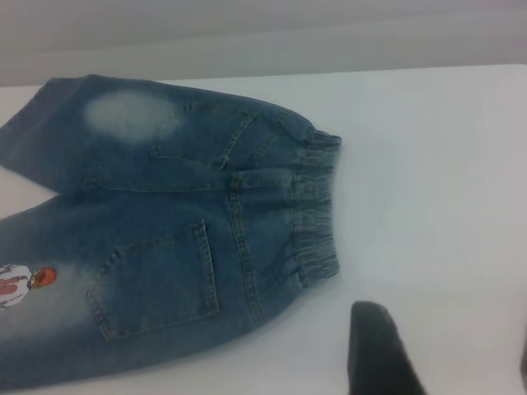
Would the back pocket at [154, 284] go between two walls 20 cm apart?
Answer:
Yes.
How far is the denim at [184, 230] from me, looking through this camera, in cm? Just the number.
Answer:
56.3
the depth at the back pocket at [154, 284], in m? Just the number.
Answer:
0.525
